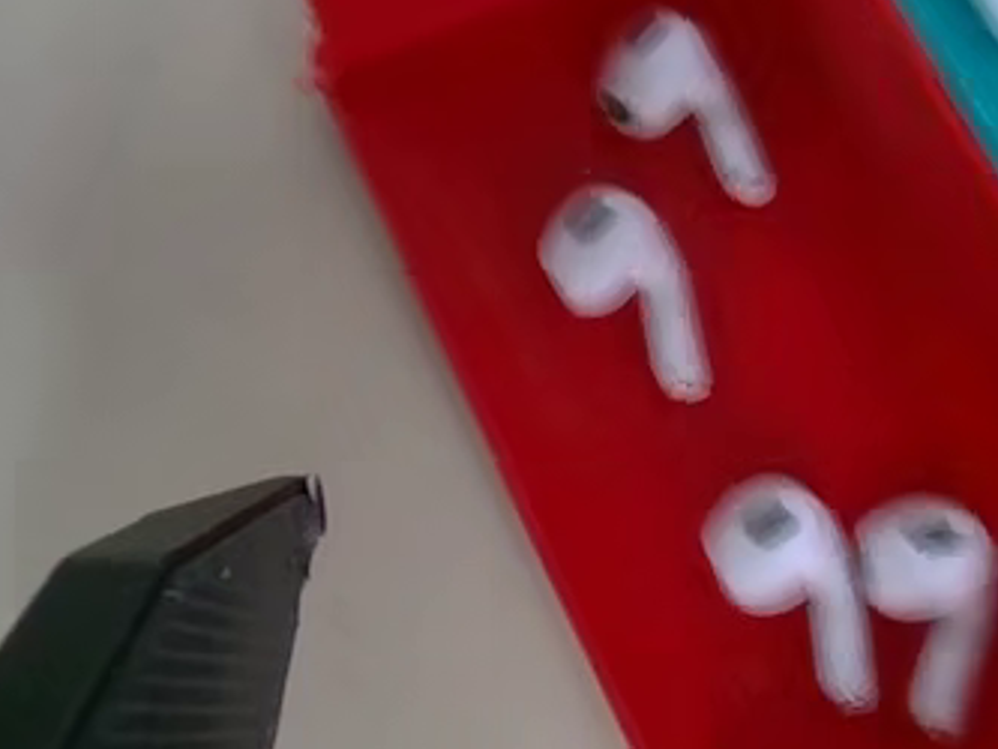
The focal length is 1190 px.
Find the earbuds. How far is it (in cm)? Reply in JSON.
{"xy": [774, 549], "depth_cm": 17.4}
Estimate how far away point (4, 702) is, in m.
0.064
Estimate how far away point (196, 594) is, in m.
0.077
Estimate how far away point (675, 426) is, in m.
0.186
